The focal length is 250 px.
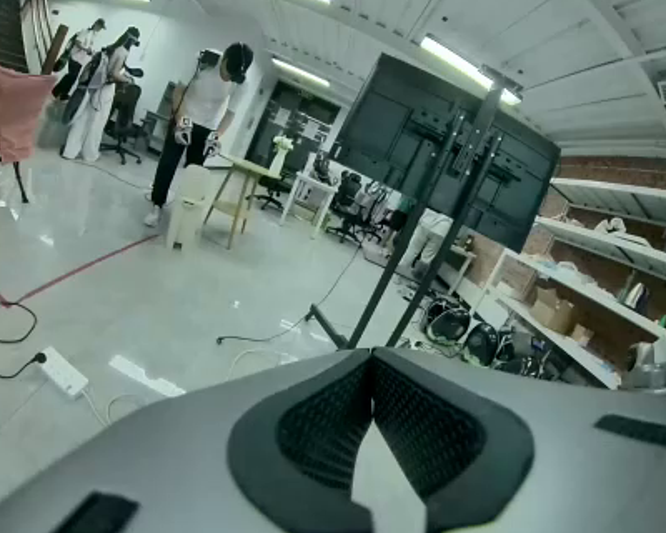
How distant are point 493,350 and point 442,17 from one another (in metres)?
3.169

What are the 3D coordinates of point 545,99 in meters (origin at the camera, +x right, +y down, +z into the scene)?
(2.450, -1.891, 1.906)

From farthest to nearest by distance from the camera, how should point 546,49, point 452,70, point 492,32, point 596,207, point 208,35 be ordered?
point 208,35 > point 452,70 > point 596,207 > point 492,32 > point 546,49

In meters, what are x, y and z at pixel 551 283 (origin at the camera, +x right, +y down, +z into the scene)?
(2.261, 0.261, 2.083)

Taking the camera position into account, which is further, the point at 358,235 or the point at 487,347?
the point at 358,235

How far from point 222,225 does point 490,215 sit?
93.44 inches

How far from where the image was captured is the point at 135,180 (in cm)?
239.2

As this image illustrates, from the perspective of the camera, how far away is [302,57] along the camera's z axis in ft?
12.481

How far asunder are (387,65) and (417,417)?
5.076ft

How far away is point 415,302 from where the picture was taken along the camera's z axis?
1262mm

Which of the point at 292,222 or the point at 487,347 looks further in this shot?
the point at 292,222

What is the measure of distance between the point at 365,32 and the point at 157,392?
3651mm

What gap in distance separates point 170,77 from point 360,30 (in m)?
3.197

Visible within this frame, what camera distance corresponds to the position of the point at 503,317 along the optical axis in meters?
2.662

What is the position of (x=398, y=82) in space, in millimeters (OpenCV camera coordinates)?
(336, -983, 1097)

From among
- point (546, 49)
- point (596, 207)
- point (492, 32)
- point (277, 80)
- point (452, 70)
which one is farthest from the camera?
point (277, 80)

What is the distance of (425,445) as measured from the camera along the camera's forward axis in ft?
0.253

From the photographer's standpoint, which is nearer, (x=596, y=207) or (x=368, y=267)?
(x=596, y=207)

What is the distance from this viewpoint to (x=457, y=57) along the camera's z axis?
1.681 m

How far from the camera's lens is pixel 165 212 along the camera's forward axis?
212.8 centimetres

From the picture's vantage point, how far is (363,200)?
3981 millimetres

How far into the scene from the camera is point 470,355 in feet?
6.192

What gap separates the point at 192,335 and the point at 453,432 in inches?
51.77
